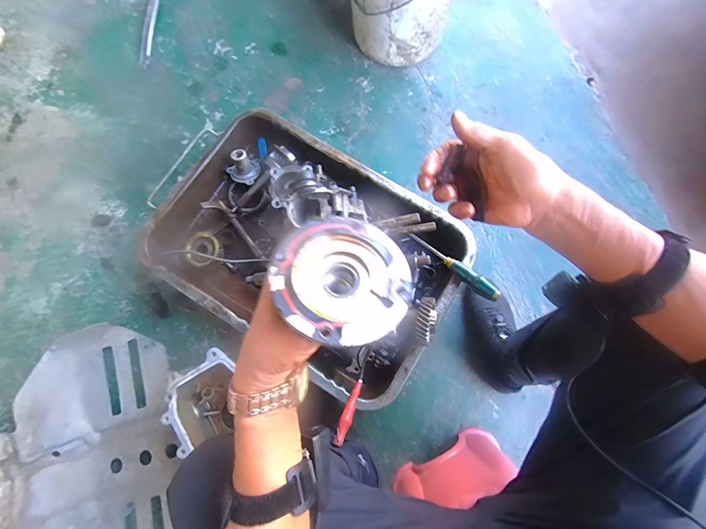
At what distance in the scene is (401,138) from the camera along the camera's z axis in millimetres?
836

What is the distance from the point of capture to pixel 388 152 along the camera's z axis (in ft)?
2.729

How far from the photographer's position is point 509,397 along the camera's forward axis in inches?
27.73

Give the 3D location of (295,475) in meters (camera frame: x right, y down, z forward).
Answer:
(-0.050, 0.183, 0.274)

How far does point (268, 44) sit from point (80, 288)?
79.6 cm

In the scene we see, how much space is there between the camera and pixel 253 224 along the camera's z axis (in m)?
0.782

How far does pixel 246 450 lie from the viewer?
0.258 meters

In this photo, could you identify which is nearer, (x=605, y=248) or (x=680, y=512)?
(x=605, y=248)

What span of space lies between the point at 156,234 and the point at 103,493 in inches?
21.94

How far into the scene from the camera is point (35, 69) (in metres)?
0.874

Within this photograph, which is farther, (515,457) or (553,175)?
(515,457)

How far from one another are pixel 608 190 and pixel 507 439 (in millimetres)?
647

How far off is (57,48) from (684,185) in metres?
1.891

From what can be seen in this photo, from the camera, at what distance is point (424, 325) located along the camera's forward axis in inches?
22.03

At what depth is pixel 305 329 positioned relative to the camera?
0.769 ft

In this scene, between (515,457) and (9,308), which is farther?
(9,308)

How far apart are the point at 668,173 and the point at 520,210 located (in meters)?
1.099

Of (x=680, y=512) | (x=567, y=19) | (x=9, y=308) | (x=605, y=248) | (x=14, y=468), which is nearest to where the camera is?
(x=605, y=248)

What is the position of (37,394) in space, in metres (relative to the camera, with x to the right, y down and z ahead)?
(-0.668, 0.274, 0.670)

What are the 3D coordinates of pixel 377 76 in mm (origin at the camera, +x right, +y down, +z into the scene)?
(66, -510, 861)

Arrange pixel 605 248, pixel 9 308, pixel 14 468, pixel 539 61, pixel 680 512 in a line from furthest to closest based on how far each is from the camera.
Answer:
pixel 539 61
pixel 9 308
pixel 14 468
pixel 680 512
pixel 605 248

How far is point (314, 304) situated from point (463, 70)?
2.949 feet

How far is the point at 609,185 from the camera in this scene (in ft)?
2.572
